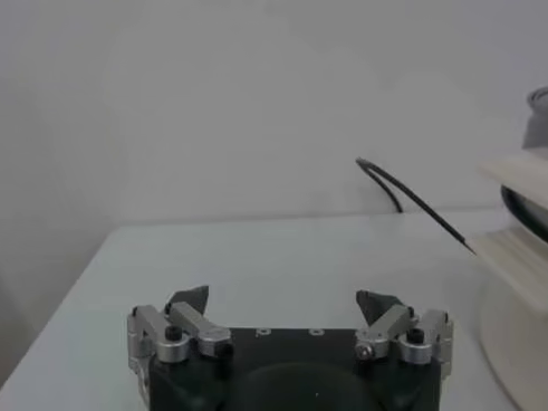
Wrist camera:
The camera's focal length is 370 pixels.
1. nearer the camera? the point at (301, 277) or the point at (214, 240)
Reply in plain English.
It looks like the point at (301, 277) is nearer.
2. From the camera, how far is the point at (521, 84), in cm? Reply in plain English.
52 centimetres or so.
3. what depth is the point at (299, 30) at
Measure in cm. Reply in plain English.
It's about 47 centimetres away.
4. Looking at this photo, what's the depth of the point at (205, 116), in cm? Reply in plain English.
About 51 centimetres from the camera.
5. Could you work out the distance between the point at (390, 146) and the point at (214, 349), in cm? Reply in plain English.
About 47 centimetres apart.
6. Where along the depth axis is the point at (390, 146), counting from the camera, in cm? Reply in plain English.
Roughly 55 centimetres.
